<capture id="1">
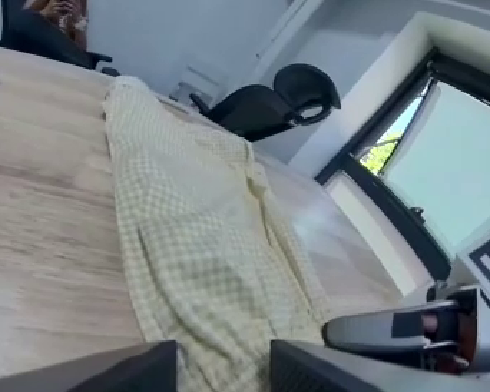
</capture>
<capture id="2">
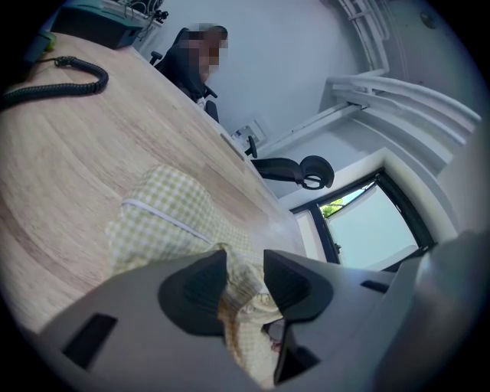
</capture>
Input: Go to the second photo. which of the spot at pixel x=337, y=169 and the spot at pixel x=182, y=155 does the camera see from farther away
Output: It's the spot at pixel x=337, y=169.
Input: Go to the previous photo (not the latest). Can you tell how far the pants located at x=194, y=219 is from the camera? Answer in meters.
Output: It's 0.154 m away.
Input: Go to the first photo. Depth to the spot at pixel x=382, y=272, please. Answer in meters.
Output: It's roughly 0.536 m from the lens.
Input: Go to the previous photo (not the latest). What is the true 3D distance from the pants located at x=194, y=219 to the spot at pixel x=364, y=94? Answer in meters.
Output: Close to 1.227 m.
